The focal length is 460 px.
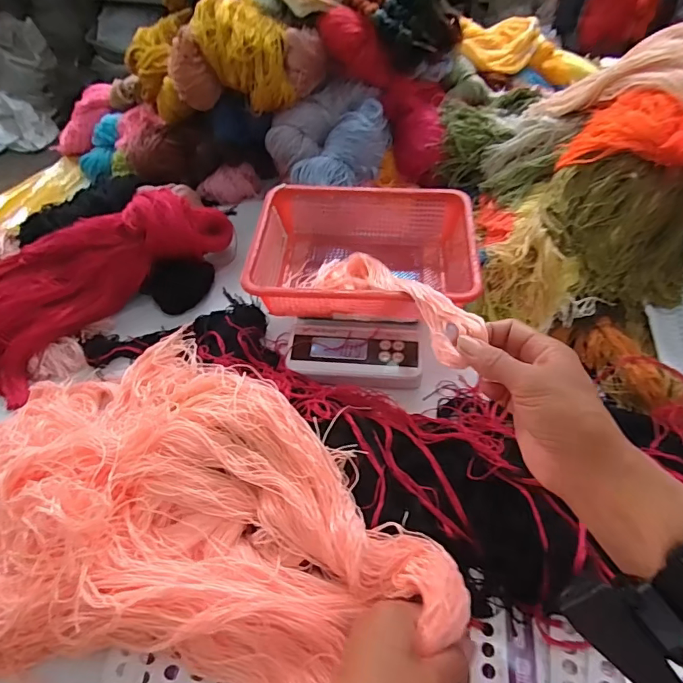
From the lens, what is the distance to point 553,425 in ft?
0.959

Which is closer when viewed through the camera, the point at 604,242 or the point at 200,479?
the point at 200,479

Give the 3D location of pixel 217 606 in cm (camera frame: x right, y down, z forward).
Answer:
(-8.9, 19.2, 34.0)

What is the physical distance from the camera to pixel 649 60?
535 mm

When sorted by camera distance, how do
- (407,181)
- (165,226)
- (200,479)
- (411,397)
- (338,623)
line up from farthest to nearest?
(407,181), (165,226), (411,397), (200,479), (338,623)

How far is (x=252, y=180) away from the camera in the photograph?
752mm

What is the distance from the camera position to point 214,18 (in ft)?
2.052

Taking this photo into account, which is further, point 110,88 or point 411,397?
point 110,88

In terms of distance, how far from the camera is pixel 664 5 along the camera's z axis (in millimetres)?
1785

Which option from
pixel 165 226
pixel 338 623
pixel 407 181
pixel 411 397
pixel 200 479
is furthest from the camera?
pixel 407 181

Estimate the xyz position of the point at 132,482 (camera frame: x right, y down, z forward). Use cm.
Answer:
(-17.9, 12.2, 40.5)

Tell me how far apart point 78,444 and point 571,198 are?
23.01 inches

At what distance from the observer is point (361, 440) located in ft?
1.429

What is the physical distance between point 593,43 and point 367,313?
6.927ft

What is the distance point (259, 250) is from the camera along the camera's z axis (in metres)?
0.524

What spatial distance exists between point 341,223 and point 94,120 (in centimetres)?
51.0

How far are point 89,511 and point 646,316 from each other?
61.5 cm

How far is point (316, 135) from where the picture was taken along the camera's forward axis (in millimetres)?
683

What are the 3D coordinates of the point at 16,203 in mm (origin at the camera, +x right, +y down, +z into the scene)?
(-515, -219, 749)

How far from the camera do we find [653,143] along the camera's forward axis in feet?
1.667

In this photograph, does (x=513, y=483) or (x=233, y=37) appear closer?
(x=513, y=483)

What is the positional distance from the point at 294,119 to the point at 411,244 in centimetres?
25.8

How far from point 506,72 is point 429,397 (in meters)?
0.644
